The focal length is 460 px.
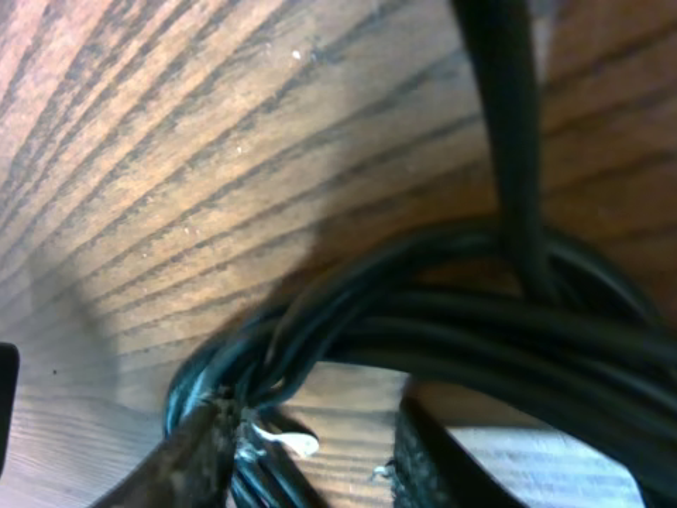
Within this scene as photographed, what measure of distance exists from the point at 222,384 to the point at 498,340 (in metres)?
0.072

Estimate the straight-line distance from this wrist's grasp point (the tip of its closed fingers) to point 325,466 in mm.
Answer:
36

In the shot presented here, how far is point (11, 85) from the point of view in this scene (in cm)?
10.8

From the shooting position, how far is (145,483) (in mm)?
60

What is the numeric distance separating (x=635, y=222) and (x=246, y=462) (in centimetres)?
11.6

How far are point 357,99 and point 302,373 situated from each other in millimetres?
60

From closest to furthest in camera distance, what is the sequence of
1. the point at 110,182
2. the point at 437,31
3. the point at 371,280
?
the point at 437,31
the point at 371,280
the point at 110,182

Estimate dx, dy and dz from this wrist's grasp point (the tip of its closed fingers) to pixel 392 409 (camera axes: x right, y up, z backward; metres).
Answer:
(0.015, 0.000, -0.005)

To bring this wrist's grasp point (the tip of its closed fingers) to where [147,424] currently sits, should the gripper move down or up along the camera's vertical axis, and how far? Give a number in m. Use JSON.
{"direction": "down", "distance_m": 0.028}

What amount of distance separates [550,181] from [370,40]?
0.106ft

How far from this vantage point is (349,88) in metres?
0.071

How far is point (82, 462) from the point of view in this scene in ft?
0.734

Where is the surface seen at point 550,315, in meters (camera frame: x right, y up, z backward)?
(0.032, -0.009, -0.070)

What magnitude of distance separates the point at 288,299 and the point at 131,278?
52mm

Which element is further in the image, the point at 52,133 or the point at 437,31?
the point at 52,133

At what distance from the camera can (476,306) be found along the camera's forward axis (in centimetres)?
7.6

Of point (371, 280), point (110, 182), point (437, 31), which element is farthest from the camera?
point (110, 182)

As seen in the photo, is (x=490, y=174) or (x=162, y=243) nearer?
(x=490, y=174)

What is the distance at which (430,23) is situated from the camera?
6.1 cm

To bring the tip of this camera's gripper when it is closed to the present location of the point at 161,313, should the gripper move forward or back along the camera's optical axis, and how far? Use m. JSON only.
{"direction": "forward", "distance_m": 0.030}

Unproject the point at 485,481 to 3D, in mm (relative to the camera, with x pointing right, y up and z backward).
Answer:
(20, -31, -63)

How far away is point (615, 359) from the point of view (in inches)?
2.70

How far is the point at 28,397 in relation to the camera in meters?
0.215

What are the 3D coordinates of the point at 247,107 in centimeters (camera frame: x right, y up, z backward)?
(-1.6, 2.6, -8.1)

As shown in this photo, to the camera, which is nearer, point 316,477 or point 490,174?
point 490,174

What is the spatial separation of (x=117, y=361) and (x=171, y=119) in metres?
0.098

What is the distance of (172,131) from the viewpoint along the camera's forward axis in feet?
0.299
